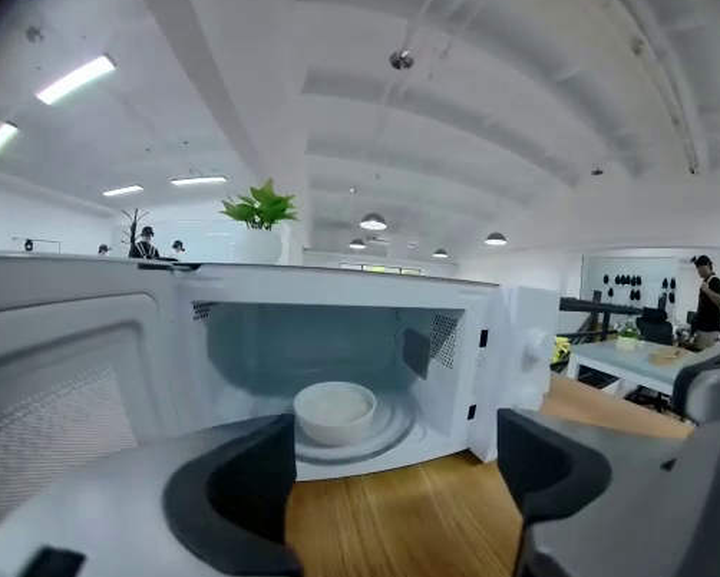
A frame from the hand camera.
3D dist point 537,170 to the bowl at pixel 334,409:
5.15 m
the bowl at pixel 334,409 camera range:
0.26 m
point 339,185 observed depth:
4.60 m
point 369,484 vs point 537,170 farther:
point 537,170
range to point 488,172:
3.62 m
point 356,112 vs point 337,294 closest:
point 337,294
point 369,484–point 395,333 distance:
0.31 m
